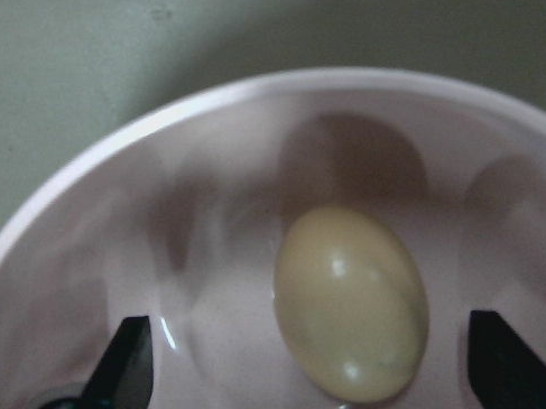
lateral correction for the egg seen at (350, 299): right 10 mm
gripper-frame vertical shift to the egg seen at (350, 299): up 18 mm
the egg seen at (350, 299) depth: 139 mm
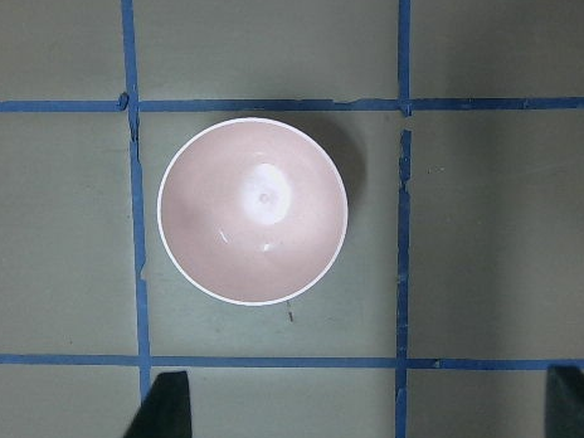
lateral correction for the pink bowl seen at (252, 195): left 73 mm
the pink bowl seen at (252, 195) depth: 516 mm
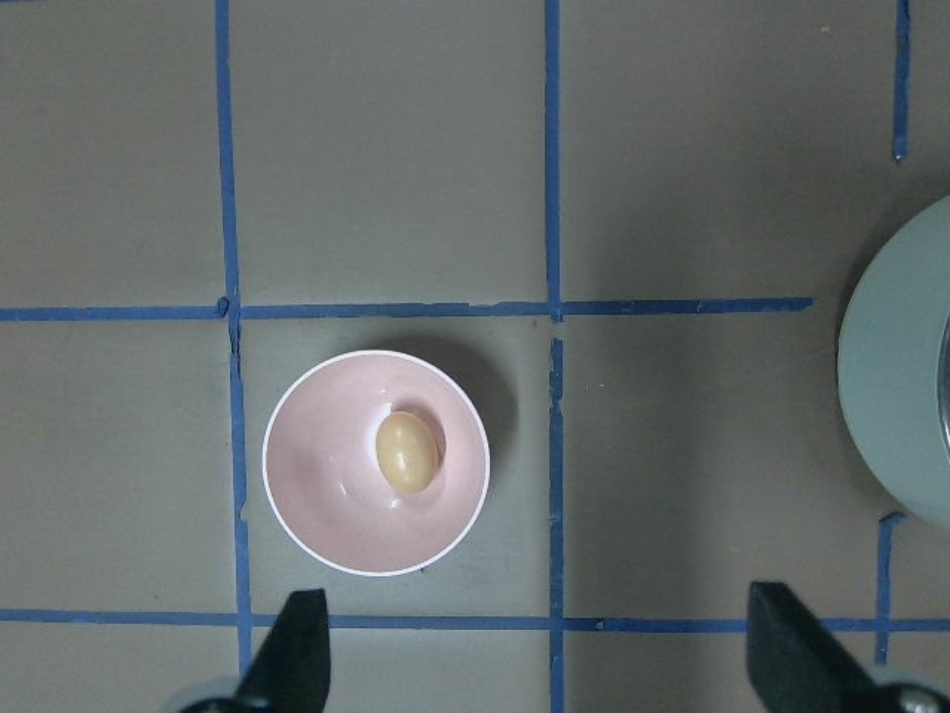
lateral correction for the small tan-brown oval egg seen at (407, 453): left 65 mm
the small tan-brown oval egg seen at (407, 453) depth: 480 mm
